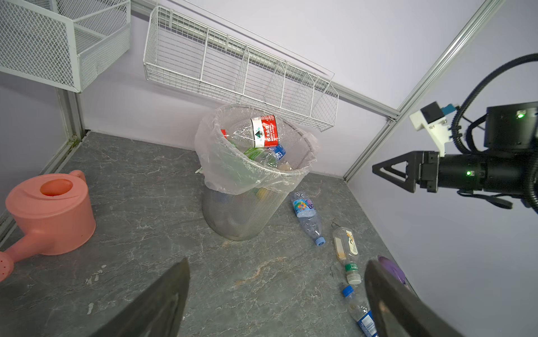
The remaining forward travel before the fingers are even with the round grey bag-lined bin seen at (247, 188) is 25.4 centimeters.
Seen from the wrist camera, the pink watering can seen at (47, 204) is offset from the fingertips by 37.8 centimeters to the left.
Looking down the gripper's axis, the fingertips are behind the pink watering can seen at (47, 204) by 19.6 centimeters.
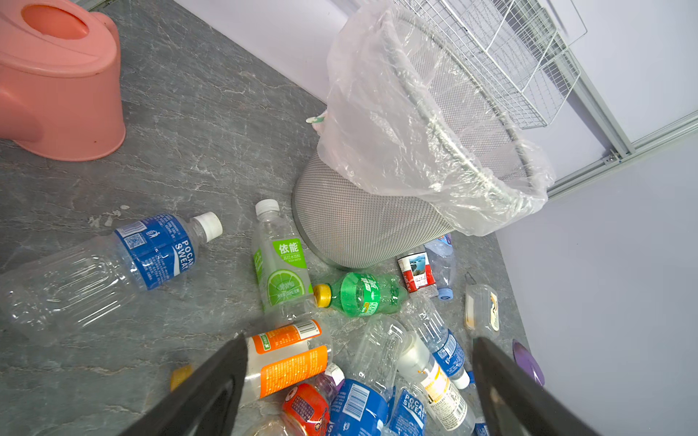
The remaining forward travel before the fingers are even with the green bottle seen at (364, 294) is 21.3 centimeters.
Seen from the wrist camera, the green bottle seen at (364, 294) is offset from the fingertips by 1.9 centimeters to the right.
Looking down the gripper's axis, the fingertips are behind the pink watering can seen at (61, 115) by 18.3 centimeters.
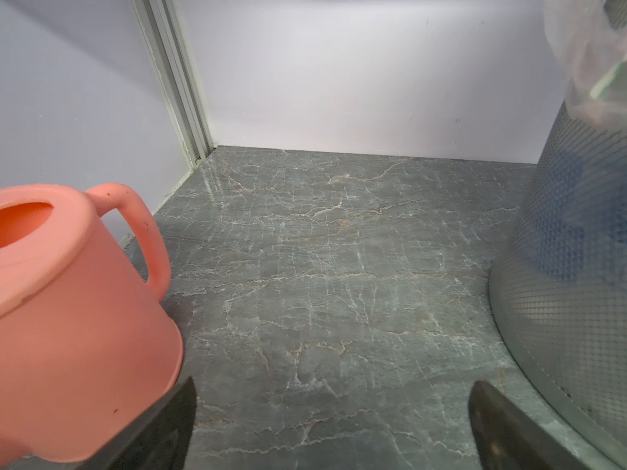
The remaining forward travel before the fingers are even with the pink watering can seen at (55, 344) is 2.4 centimeters.
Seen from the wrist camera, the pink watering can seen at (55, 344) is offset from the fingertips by 11.3 centimeters to the left.
